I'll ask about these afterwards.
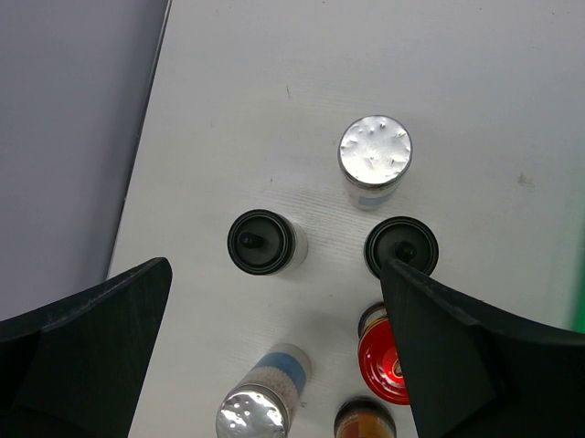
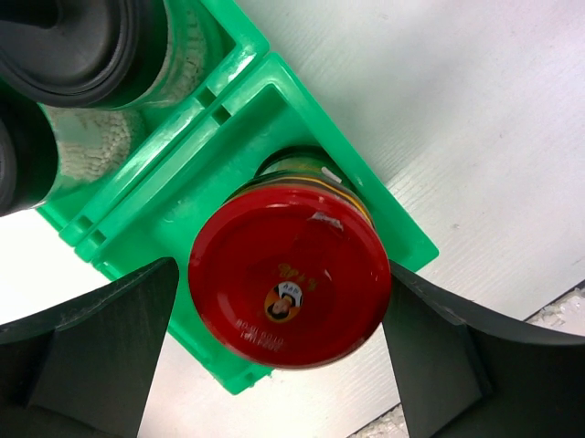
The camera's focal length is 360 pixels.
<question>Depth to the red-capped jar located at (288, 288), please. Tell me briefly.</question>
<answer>That's 0.111m.</answer>
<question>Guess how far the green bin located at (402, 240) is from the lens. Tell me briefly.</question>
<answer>Roughly 0.169m from the viewpoint.</answer>
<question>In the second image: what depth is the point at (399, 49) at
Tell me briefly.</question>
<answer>Depth: 0.210m.</answer>
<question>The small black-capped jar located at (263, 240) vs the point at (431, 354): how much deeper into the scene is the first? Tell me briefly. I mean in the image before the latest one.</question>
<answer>0.227m more distance.</answer>
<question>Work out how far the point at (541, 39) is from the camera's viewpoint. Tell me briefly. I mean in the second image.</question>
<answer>About 0.203m from the camera.</answer>
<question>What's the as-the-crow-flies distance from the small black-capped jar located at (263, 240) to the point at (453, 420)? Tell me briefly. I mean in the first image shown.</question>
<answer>Just about 0.250m.</answer>
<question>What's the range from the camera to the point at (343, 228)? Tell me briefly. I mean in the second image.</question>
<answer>0.104m or so.</answer>
